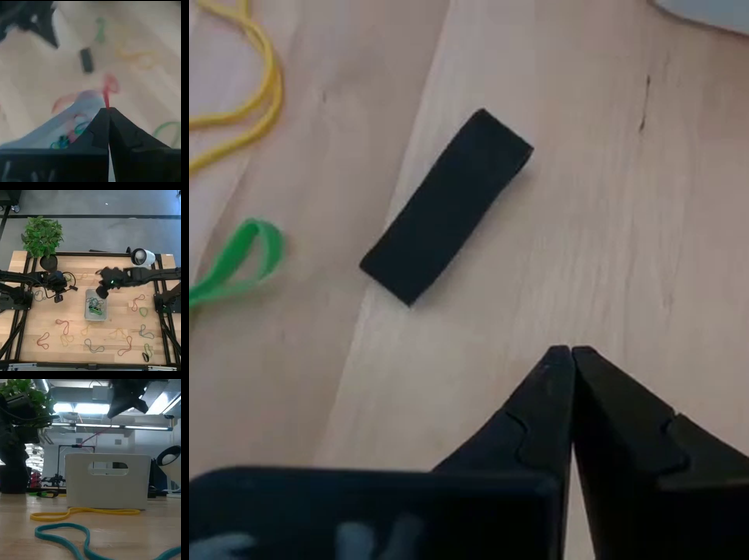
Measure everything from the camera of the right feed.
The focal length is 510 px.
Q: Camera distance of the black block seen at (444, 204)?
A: Approx. 14.7 cm.
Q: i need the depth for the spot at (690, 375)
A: Approx. 14.4 cm.
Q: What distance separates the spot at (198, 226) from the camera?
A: Approx. 16.1 cm.
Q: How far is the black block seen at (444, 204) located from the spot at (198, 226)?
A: Approx. 7.7 cm.
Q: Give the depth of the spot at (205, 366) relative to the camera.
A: Approx. 15.1 cm.
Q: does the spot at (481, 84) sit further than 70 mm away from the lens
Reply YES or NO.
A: YES.
